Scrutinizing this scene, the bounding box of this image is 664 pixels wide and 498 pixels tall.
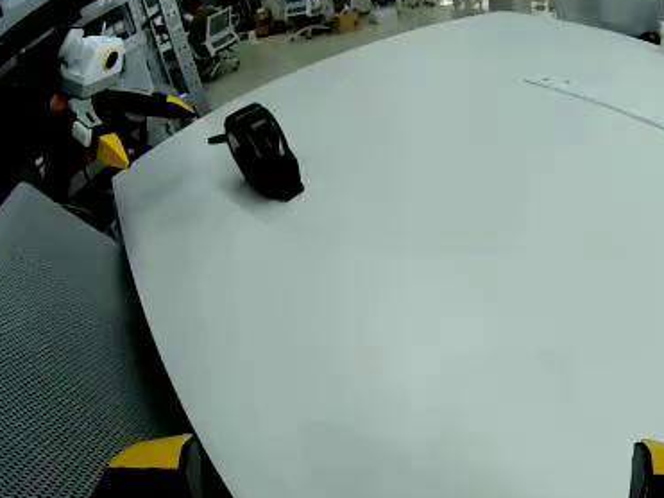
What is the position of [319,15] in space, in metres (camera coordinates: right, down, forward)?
(-0.302, -2.914, 4.142)

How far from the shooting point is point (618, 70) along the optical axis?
457 mm

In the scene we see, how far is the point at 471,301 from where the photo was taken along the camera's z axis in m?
0.237

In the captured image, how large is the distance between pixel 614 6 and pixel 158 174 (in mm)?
1347

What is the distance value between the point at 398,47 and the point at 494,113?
364 mm

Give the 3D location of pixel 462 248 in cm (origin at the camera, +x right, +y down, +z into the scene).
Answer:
(9.7, -0.1, 27.1)

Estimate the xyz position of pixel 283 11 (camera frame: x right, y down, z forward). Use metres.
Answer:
(-0.832, -3.229, 4.494)

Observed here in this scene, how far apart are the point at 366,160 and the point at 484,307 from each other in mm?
212

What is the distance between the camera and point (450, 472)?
0.166 meters

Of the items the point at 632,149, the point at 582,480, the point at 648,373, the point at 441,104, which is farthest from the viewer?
the point at 441,104

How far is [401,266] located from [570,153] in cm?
22.4

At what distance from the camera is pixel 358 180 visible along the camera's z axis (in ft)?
1.192

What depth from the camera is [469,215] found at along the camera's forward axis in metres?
0.293

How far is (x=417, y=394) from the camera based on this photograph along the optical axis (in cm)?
20.3

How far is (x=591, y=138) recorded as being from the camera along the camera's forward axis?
1.092ft

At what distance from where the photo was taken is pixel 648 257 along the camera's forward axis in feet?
0.703

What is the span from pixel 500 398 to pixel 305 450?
11.6cm

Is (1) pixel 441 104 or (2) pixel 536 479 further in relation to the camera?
(1) pixel 441 104

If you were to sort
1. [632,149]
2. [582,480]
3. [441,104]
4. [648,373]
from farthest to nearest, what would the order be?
1. [441,104]
2. [632,149]
3. [648,373]
4. [582,480]

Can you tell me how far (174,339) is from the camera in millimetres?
282

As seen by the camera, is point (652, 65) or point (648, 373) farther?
point (652, 65)

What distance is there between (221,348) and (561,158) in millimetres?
351
